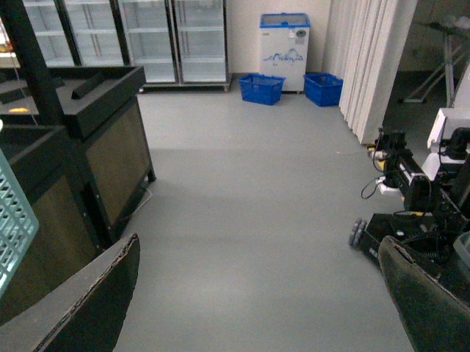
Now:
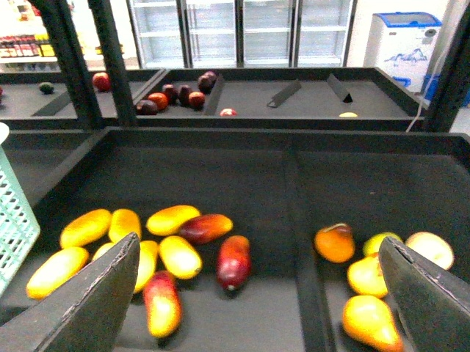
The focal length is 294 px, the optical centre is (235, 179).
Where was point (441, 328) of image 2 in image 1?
on the gripper
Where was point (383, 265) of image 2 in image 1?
on the gripper
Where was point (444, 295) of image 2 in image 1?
on the gripper
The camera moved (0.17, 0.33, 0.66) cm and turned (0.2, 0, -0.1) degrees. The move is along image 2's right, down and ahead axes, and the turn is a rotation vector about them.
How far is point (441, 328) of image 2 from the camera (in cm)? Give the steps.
Same point in image 1: it moves with the camera, so can't triangulate
Estimated depth ≈ 7.4 cm
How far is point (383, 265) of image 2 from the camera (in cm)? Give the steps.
Same point in image 1: it moves with the camera, so can't triangulate
Estimated depth ≈ 9.8 cm
